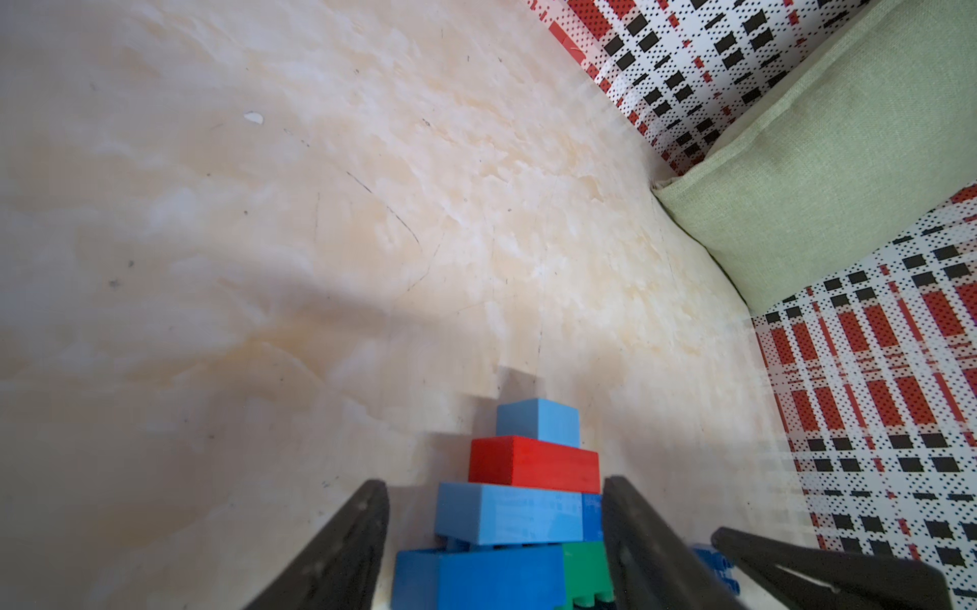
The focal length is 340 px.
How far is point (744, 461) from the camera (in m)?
0.41
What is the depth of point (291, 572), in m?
0.06
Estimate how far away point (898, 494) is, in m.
0.52
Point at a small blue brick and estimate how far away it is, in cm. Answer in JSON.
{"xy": [537, 418], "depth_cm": 17.0}
